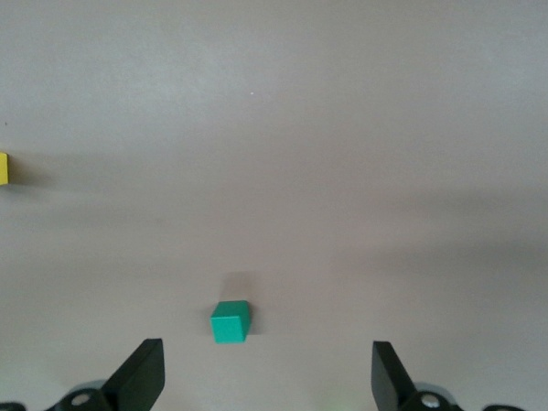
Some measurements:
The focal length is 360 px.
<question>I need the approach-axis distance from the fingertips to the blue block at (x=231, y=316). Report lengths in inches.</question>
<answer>14.9</answer>
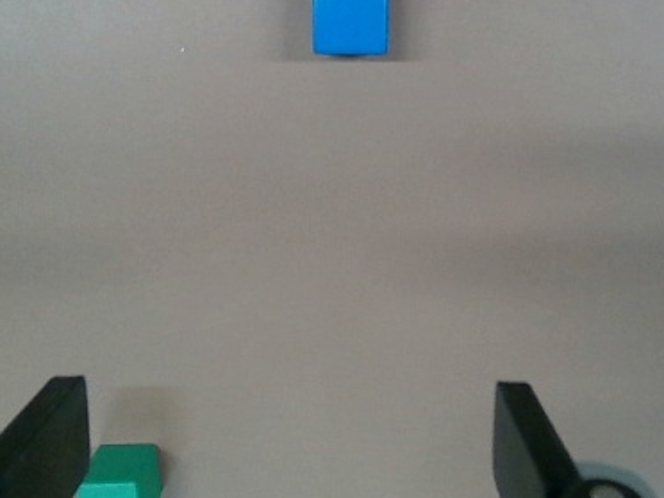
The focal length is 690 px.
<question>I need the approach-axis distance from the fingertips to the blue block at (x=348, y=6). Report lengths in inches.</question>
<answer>12.1</answer>
